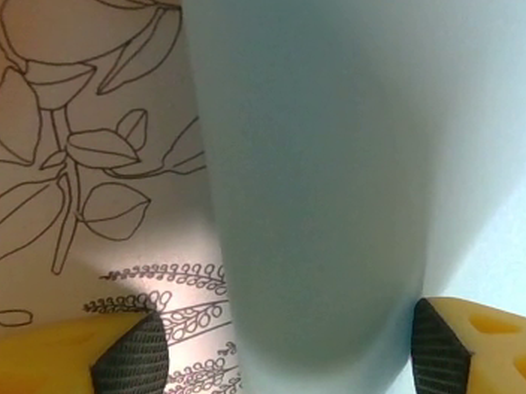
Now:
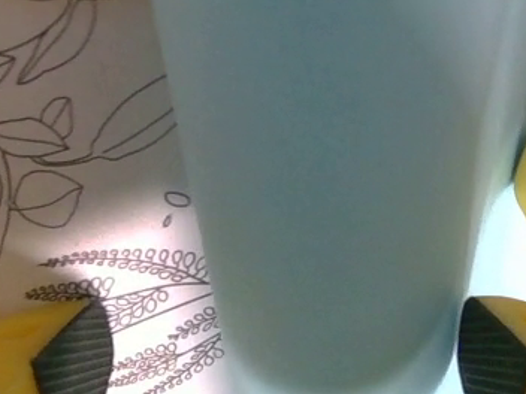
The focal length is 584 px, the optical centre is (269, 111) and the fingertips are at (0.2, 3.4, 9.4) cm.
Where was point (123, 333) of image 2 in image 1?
[175, 347]
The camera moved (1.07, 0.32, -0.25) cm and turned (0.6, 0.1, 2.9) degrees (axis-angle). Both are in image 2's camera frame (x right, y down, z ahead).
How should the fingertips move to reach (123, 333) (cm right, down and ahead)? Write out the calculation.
In image 1: (175, 347)
Lens distortion: small
Without the rotation = (175, 347) rotated by (-0.6, -0.1, -2.9) degrees = (186, 359)
Parallax in x = 186 − 123 = 63 px
Pixels from centre = 186 − 269 = -83 px
Depth = (focal length × move right − pixels from centre × move ahead) ÷ parallax = (584 × 1.07 − (-83) × (-0.25)) ÷ 63 = (624.88 − 20.75) ÷ 63 = 604.13 ÷ 63 = 9.6 cm
Right of the camera = (x − centre x) × depth ÷ focal length = (123 − 269) × 9.6 ÷ 584 = -2.4 cm
Down from the camera = (y − centre y) × depth ÷ focal length = (333 − 111) × 9.6 ÷ 584 = 3.6 cm
From the fingertips = (right, down, depth) − fingertips = (-2.4, 3.6, 9.6) − (0.2, 3.4, 9.4) = (-2.6, 0.2, 0.2) cm
Is that point where the fingertips would close? maybe
